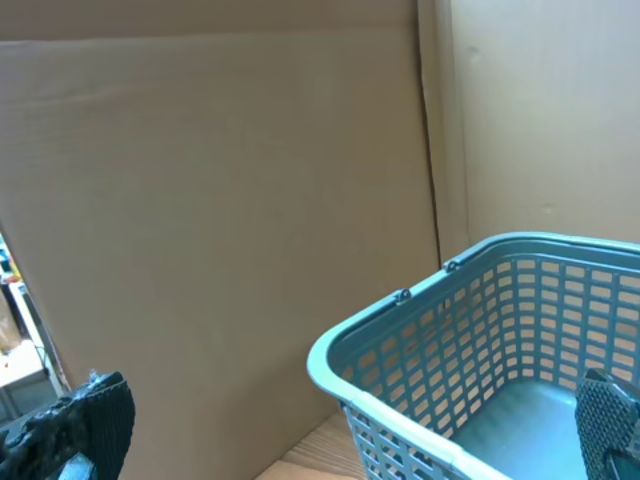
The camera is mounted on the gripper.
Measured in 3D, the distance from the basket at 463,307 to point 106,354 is 44.9cm.
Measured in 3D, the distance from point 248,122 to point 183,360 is 32.1cm.
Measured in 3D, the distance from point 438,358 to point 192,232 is 36.4cm.
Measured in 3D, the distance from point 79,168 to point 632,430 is 50.8cm.
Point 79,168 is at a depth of 46.6cm.
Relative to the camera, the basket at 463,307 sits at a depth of 59.1cm.
